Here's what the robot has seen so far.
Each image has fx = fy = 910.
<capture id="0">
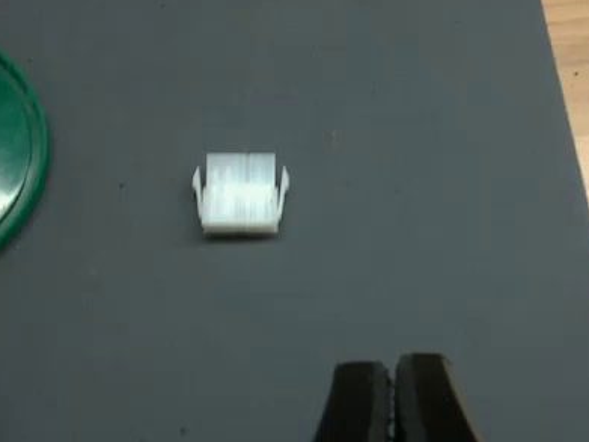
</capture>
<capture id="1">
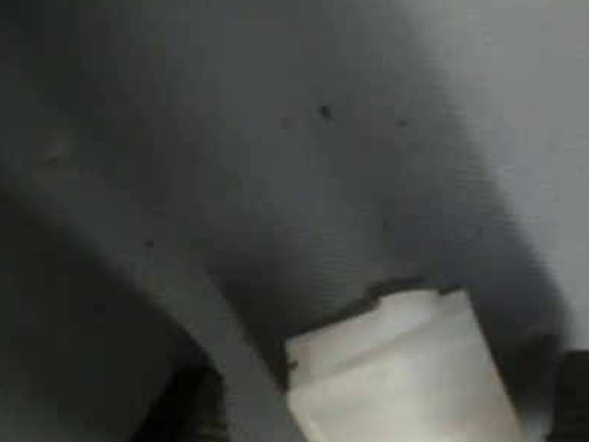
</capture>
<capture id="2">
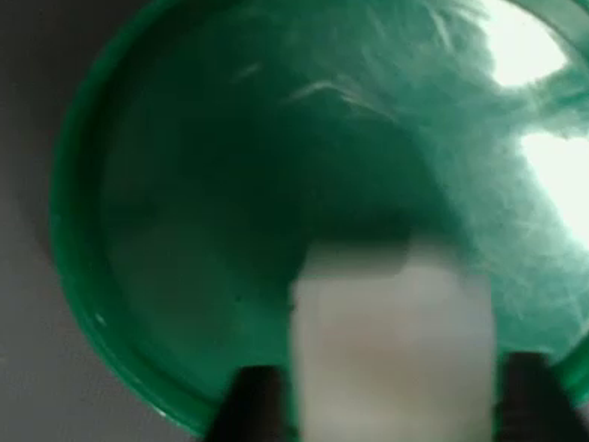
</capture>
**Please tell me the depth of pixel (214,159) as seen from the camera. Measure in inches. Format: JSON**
{"estimate_in": 5.3}

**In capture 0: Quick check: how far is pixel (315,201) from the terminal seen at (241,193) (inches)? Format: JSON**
{"estimate_in": 1.1}

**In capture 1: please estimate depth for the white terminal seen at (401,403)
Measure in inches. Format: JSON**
{"estimate_in": 4.6}

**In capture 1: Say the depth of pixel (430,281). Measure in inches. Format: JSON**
{"estimate_in": 4.6}

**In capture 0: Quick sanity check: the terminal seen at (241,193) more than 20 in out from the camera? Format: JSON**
{"estimate": false}

